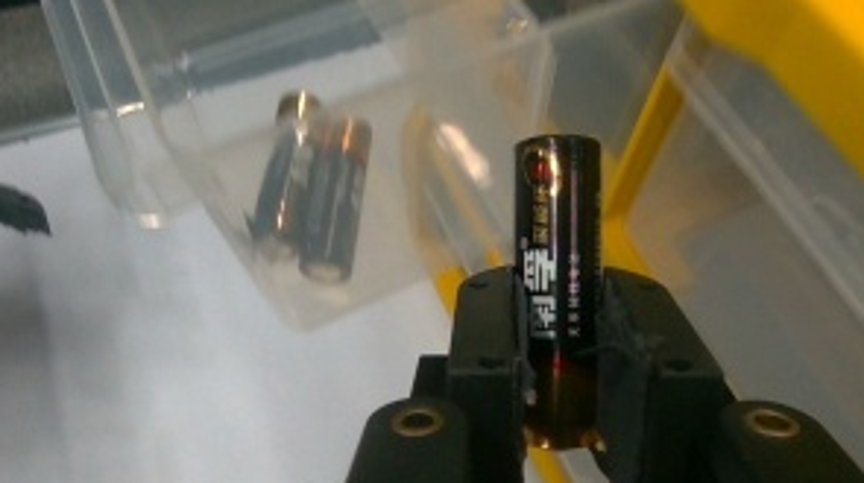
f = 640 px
| depth to the small dark battery near <557, 159> | 8.9 cm |
| width (the small dark battery near <557, 159>) | 1.1 cm |
| the small dark battery near <557, 159> maximum length | 4.4 cm |
